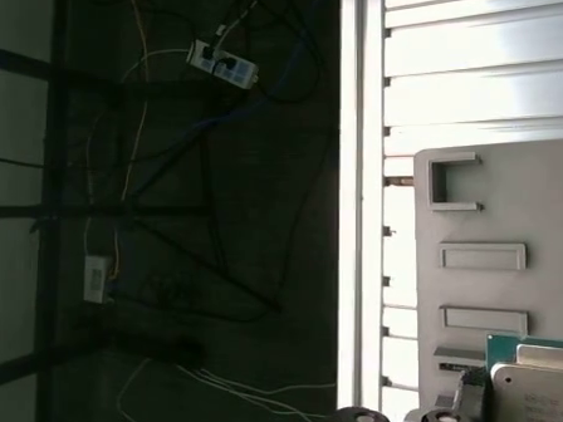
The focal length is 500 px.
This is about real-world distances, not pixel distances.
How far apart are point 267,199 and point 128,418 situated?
83.9cm

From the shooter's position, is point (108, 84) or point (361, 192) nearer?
point (361, 192)

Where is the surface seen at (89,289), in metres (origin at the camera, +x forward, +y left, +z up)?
(1.638, 0.636, -0.260)

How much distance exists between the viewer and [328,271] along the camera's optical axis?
125.5cm

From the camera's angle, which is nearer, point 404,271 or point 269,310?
point 404,271

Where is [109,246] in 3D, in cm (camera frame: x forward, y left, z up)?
(159.9, 55.5, -11.6)

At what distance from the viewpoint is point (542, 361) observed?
0.480 ft

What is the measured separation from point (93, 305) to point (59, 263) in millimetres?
213

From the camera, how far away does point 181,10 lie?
4.783ft

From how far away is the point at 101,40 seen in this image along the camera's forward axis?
5.260 ft

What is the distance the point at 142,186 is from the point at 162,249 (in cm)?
20.8

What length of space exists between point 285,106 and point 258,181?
213 millimetres

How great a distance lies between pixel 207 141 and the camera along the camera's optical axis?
1.414 m

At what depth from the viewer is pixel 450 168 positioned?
35.1cm

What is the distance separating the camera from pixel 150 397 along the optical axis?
1514mm

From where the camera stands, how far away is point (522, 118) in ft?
1.093

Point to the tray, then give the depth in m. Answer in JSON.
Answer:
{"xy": [546, 216], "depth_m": 0.324}
